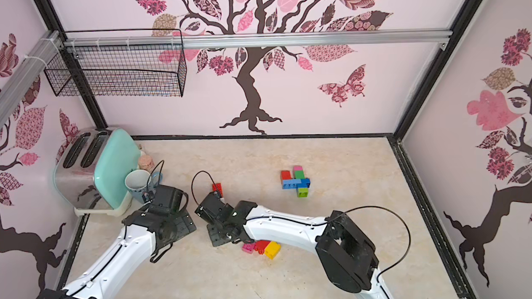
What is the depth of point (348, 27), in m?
0.944
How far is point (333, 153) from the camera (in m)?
1.194
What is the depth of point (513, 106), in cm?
75.9
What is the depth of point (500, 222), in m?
0.805
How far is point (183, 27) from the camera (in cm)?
93.0
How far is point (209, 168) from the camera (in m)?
1.140
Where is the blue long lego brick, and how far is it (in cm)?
(296, 183), 105.7 cm
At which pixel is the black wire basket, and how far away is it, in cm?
(152, 63), 96.0 cm
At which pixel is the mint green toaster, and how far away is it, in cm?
(90, 169), 89.4 cm
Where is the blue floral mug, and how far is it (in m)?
(140, 181), 1.006 m
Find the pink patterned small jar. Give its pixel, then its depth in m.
(145, 162), 1.010 m
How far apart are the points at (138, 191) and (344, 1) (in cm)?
83.9
